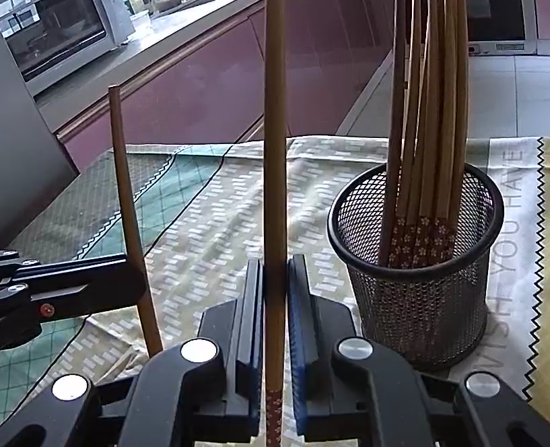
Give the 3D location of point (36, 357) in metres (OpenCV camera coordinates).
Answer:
(-0.218, 0.132, 0.325)

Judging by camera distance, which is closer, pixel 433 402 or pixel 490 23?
pixel 433 402

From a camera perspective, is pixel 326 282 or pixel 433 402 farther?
pixel 326 282

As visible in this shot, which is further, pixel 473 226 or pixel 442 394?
pixel 473 226

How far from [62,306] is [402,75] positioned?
20.1 cm

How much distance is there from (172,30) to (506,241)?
95.5 cm

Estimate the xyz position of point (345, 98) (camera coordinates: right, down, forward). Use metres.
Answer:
(0.328, -0.569, 1.820)

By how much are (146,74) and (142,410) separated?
3.023 feet

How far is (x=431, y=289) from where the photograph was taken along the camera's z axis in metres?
0.18

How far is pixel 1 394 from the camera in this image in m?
0.30

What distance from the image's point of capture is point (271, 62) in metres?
0.11

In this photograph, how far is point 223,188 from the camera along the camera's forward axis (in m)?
0.45

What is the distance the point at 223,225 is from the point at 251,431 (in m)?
0.33

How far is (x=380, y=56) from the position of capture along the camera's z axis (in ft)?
7.30

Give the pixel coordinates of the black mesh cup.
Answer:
(416, 282)

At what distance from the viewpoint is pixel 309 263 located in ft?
1.07

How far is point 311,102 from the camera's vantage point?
60.29 inches

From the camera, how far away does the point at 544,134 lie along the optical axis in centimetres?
142.6
